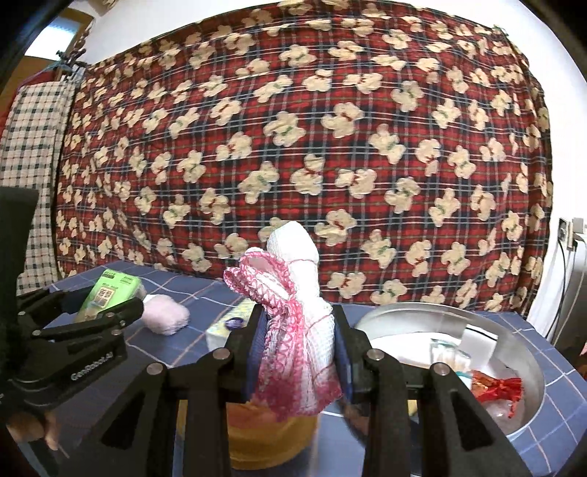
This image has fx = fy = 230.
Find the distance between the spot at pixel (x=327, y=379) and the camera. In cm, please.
8.7 centimetres
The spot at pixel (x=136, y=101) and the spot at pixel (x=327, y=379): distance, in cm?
76.3 centimetres
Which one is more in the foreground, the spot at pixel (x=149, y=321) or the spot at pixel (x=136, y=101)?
The spot at pixel (x=149, y=321)
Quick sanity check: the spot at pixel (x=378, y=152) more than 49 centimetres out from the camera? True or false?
False
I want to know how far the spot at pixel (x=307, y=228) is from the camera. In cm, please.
43.2 centimetres
